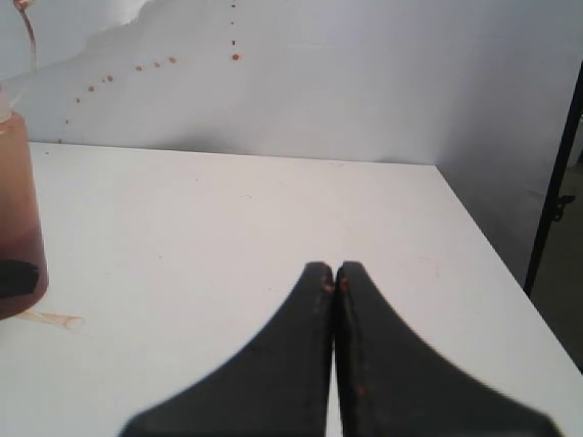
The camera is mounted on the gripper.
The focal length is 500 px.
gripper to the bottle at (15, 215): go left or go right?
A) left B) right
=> A
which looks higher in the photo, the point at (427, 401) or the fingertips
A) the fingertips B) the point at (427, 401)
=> A
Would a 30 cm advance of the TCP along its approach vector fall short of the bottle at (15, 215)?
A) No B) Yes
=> A
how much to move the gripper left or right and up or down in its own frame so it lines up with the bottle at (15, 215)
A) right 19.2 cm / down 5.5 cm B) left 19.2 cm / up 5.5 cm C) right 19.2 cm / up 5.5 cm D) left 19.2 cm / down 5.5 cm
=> D
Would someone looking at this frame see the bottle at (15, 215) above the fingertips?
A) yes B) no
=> A
